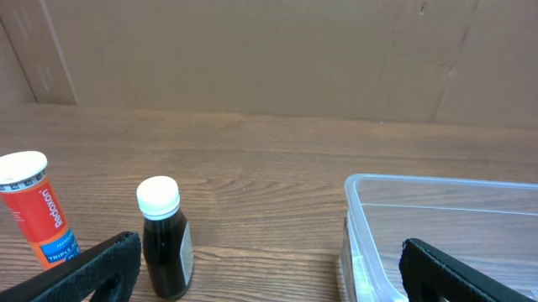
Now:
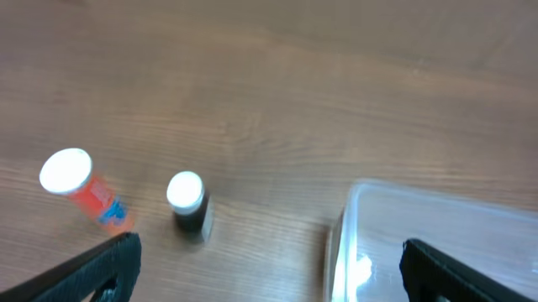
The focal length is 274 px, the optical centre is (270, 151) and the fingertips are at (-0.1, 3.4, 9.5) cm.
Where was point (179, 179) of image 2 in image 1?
[150, 181]
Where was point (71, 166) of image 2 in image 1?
[24, 161]
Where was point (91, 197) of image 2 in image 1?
[40, 201]
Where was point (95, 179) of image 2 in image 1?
[48, 185]
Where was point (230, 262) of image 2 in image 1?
out of view
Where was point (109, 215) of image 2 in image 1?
[60, 245]
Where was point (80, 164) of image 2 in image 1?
[35, 160]
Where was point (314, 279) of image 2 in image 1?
out of view
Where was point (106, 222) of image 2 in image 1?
[55, 258]
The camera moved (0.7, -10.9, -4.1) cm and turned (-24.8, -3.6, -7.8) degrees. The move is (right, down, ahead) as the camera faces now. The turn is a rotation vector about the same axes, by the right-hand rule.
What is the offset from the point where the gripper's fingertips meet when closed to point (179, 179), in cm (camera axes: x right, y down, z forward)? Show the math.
In image 1: (150, 181)
Lens distortion: small
Without the rotation = (150, 181) rotated by (24.8, 3.6, 7.8) degrees = (169, 44)
Parallax in y = 44 - 179 = -135 px
Pixels from centre = 44 - 151 = -107 px
Depth = (focal length * move down - pixels from centre * move ahead) / parallax = (274 * (-10.9) - (-107) * (-4.1)) / (-135) = (-2986.6 - 438.7) / (-135) = -3425.3 / (-135) = 25.4 cm
Right of the camera = (x - centre x) * depth / focal length = (179 - 270) * 25.4 / 274 = -8.4 cm
Down from the camera = (y - centre y) * depth / focal length = (179 - 151) * 25.4 / 274 = 2.6 cm
From the fingertips = (right, down, depth) - fingertips = (-8.4, 2.6, 25.4) - (-0.1, 3.4, 9.5) = (-8.3, -0.8, 15.9) cm
If I closed now, would that point be between the fingertips? no
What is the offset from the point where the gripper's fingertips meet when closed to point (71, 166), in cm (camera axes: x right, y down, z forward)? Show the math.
In image 1: (24, 161)
Lens distortion: small
Without the rotation = (24, 161) rotated by (24.8, 3.6, 7.8) degrees = (38, 4)
Parallax in y = 4 - 166 = -162 px
Pixels from centre = 4 - 151 = -147 px
Depth = (focal length * move down - pixels from centre * move ahead) / parallax = (274 * (-10.9) - (-147) * (-4.1)) / (-162) = (-2986.6 - 602.7) / (-162) = -3589.3 / (-162) = 22.2 cm
Right of the camera ~ -16.3 cm
Down from the camera ~ 1.2 cm
From the fingertips = (right, down, depth) - fingertips = (-16.3, 1.2, 22.2) - (-0.1, 3.4, 9.5) = (-16.2, -2.2, 12.7) cm
If I closed now, would that point be between the fingertips? no
